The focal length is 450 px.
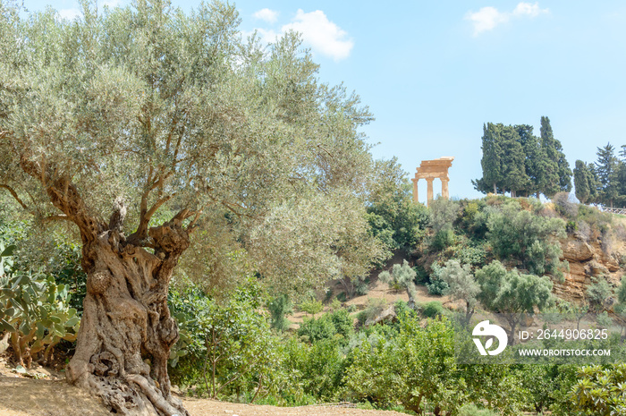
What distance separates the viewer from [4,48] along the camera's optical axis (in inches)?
207

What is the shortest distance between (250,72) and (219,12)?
896mm

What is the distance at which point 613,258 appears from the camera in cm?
4000

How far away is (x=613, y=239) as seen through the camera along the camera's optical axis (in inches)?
1620

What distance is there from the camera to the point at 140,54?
5.68 meters

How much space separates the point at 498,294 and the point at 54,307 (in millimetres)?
30168

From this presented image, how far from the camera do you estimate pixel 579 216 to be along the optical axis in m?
42.2

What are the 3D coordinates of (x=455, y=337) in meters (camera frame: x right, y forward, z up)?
(3.15, 9.84, -2.87)

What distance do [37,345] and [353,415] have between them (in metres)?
4.66

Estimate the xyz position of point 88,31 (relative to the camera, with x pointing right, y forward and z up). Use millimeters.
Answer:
(-2859, 5660, 2239)

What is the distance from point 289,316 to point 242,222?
106 ft

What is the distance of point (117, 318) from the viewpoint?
550cm

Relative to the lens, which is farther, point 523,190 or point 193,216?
point 523,190

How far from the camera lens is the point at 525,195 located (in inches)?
2013

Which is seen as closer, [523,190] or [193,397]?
[193,397]

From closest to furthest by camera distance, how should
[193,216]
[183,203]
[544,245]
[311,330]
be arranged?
1. [183,203]
2. [193,216]
3. [311,330]
4. [544,245]

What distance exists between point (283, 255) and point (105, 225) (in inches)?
96.9

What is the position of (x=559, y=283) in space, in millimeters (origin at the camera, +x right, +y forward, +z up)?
(20833, 37656, -6352)

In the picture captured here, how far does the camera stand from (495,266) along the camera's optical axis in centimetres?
3281

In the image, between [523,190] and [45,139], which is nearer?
[45,139]

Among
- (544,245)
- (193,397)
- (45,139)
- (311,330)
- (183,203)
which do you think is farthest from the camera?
(544,245)

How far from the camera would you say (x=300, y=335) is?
27.7 meters

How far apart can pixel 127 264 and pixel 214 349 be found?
3.31 meters
